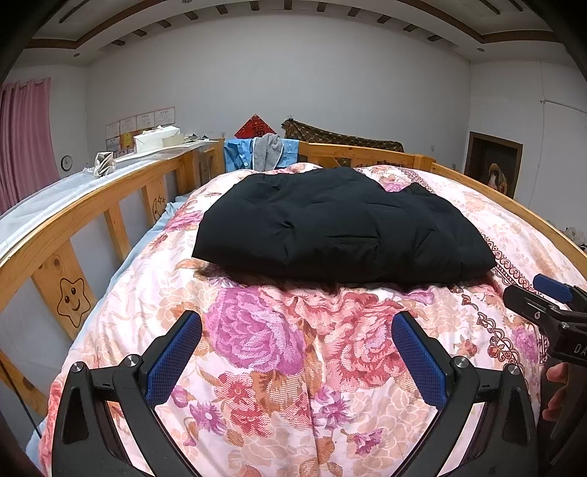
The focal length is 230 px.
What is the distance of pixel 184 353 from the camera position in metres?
0.087

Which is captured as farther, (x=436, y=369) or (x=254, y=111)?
(x=254, y=111)

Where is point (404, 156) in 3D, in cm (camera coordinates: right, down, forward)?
(48.6, -40.2, 86.1)

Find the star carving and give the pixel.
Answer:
(73,301)

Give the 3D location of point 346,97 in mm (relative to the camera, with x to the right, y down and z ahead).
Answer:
(560, -1605, 2001)

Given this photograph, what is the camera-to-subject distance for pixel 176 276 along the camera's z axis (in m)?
0.254

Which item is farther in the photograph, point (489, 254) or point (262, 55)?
point (262, 55)

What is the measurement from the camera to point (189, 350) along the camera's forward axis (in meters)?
0.092

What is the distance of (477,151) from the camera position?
2087 mm

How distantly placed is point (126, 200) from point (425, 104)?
299.2cm

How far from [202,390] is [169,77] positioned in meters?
2.886

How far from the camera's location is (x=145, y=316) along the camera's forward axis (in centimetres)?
19.6

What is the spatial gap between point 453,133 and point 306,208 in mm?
3125

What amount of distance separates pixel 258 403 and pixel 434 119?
3112 millimetres

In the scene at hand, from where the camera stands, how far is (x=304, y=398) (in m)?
0.167

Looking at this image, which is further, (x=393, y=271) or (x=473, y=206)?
(x=473, y=206)

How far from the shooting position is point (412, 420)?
0.127 metres

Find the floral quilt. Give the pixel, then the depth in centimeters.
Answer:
[279,349], 19.6 centimeters

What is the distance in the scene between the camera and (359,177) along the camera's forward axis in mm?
389
